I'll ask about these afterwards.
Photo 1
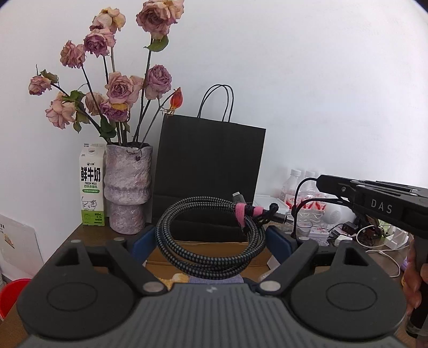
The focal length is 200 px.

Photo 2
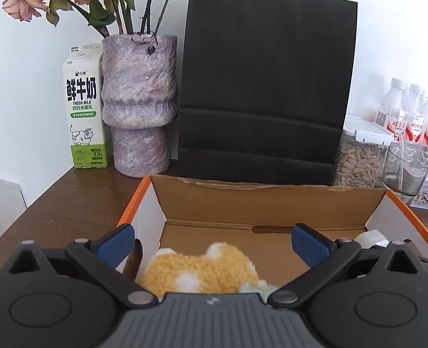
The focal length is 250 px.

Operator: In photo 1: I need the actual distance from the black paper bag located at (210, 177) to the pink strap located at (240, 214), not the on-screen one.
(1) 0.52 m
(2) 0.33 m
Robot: (2)
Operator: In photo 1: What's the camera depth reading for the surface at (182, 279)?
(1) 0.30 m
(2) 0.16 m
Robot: (1)
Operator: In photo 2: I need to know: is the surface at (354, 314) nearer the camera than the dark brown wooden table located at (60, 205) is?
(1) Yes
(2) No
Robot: (1)
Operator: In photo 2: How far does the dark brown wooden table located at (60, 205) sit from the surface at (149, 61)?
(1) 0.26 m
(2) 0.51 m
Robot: (1)
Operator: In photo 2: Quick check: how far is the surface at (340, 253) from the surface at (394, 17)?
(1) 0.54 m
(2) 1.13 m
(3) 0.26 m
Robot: (1)
